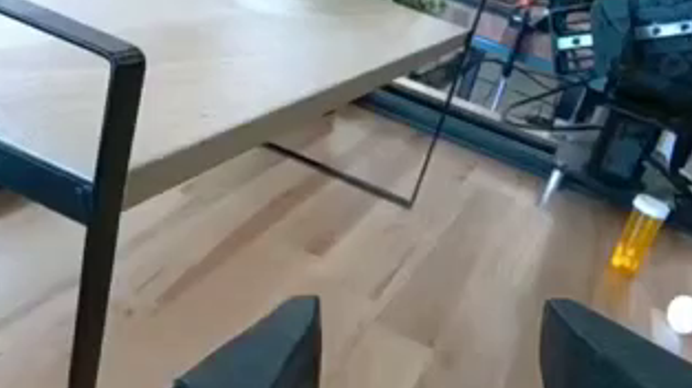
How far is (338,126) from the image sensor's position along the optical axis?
28.42 inches

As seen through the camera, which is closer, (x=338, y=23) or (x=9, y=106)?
(x=9, y=106)

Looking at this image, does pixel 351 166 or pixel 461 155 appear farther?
pixel 461 155

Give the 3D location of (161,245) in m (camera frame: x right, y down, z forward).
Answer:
(-0.111, 0.032, 0.440)

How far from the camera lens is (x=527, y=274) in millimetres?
533

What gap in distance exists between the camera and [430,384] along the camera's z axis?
15.07 inches

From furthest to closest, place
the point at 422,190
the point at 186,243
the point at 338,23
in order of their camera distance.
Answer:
the point at 422,190 → the point at 186,243 → the point at 338,23

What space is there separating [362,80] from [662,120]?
472mm

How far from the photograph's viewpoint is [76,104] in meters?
0.209

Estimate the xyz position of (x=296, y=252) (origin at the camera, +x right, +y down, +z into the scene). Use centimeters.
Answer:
(-3.2, 3.9, 47.3)

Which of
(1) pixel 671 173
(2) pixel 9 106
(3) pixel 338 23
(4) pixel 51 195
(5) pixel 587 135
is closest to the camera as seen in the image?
(4) pixel 51 195

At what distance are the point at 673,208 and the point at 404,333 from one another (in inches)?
16.73

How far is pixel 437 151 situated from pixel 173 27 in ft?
1.518

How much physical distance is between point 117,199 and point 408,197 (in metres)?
0.448

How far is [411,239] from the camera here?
1.764 feet

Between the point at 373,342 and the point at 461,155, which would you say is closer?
the point at 373,342

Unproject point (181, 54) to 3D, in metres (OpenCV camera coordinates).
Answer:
(-0.063, -0.054, 0.279)

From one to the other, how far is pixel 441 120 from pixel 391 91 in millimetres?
73

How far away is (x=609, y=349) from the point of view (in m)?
0.084

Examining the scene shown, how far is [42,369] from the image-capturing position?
1.054 feet

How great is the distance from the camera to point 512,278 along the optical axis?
0.519 meters

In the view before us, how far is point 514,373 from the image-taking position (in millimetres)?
411

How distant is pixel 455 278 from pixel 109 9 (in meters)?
0.294
